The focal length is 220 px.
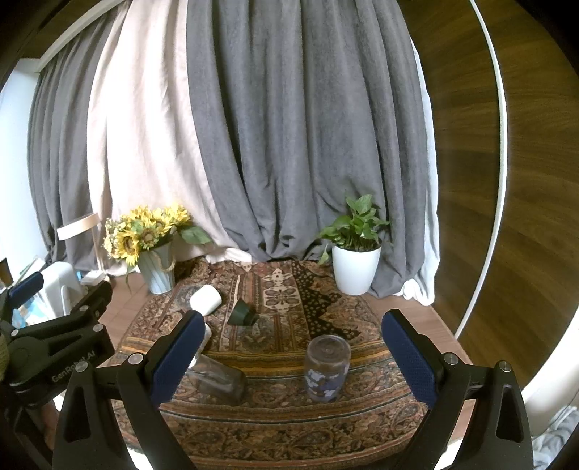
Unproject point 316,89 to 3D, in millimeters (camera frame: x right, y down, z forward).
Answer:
(73, -472, 542)

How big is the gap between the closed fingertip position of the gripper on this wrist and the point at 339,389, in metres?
0.278

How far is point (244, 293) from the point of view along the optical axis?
643 millimetres

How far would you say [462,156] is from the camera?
1.247 feet

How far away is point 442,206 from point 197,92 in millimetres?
797

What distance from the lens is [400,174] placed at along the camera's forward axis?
1.544 ft

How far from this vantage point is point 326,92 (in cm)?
51.4

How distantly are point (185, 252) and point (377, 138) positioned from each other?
701 mm

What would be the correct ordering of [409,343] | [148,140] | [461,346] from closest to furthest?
1. [409,343]
2. [461,346]
3. [148,140]

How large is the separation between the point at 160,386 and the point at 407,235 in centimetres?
59.4

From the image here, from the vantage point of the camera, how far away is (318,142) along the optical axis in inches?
24.47

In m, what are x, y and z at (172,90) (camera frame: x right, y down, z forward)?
(-0.383, -0.505, 0.508)

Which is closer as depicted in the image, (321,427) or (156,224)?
(321,427)

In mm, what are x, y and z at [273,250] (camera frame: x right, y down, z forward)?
(-62, 10, 745)

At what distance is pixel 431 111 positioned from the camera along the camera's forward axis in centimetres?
44.5

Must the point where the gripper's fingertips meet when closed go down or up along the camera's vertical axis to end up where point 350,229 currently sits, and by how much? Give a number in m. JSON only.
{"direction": "up", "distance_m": 0.084}

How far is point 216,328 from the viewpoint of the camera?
0.500 m

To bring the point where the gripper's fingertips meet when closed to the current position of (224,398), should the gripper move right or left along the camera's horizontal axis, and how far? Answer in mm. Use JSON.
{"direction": "left", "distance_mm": 121}

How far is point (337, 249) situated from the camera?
0.582m

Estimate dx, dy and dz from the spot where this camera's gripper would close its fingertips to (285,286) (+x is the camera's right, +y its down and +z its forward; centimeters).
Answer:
(-1.9, 8.5, 54.7)

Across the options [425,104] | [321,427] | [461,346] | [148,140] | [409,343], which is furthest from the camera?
[148,140]

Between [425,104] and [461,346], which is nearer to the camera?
[461,346]

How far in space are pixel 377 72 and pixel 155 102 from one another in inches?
25.31

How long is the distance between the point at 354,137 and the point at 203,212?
51.0 cm

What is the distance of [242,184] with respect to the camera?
2.031 ft

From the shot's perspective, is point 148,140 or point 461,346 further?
point 148,140

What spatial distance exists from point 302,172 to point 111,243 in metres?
0.567
